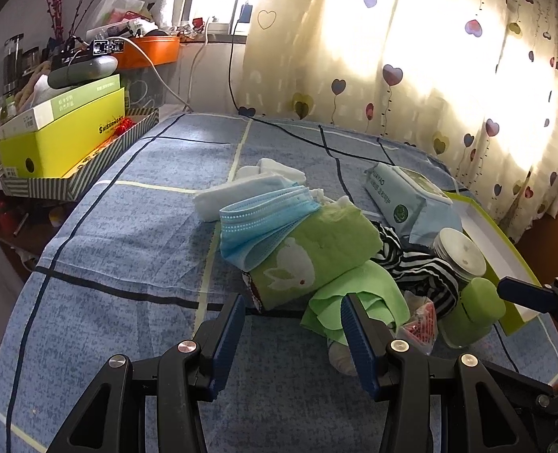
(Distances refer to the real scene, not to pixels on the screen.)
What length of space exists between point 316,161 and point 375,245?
0.839 ft

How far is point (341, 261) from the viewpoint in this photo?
183 mm

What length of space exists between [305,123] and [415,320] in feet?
1.769

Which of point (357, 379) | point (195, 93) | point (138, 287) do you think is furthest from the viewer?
point (195, 93)

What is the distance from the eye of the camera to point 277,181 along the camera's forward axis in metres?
0.200

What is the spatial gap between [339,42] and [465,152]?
1.676ft

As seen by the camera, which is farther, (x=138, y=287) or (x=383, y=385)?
(x=138, y=287)

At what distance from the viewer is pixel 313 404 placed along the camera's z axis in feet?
0.438

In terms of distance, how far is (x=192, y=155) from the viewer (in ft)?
1.171

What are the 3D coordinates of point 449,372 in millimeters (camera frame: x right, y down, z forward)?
(57, 49, 57)

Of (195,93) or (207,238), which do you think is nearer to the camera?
(207,238)

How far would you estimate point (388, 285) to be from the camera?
163 mm

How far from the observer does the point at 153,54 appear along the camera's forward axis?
41.2cm

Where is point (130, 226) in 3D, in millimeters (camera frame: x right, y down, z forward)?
(-156, -1, 224)

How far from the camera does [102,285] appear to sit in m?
0.168

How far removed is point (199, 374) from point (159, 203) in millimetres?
238

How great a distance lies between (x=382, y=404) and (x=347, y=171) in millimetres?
358

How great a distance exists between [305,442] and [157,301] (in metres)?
0.151

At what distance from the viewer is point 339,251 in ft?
0.601

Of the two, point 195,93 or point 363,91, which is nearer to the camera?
point 363,91

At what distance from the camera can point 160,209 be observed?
0.256 meters

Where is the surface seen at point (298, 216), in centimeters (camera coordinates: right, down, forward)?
(1.5, -0.7, 18.6)

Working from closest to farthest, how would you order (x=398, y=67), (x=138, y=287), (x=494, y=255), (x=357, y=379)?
(x=357, y=379)
(x=138, y=287)
(x=494, y=255)
(x=398, y=67)
